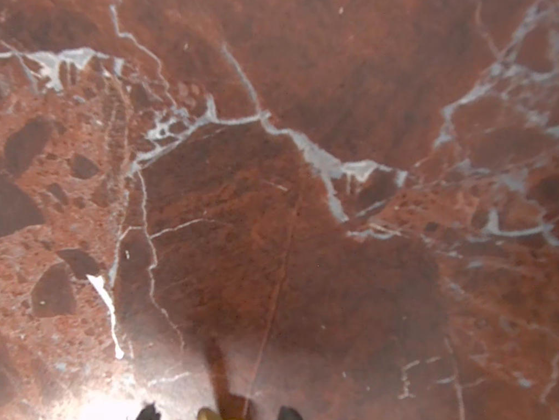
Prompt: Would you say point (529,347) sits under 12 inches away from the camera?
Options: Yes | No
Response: Yes

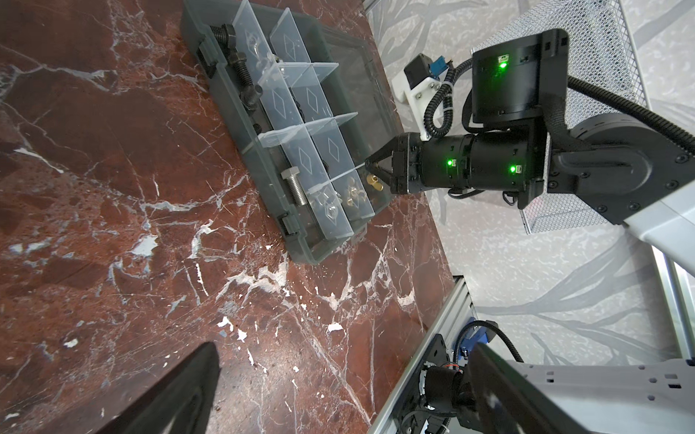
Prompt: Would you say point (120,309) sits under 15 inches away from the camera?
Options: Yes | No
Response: Yes

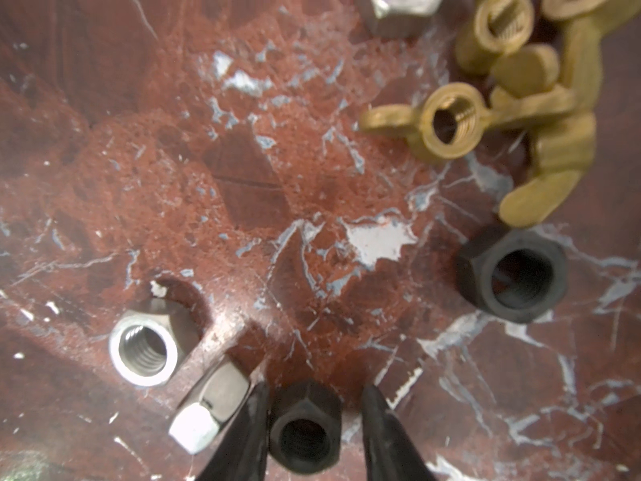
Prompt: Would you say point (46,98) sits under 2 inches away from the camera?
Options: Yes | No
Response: No

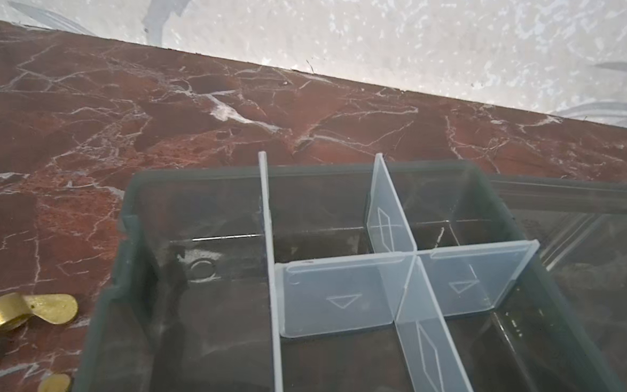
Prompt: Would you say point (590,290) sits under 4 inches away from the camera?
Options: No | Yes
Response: No

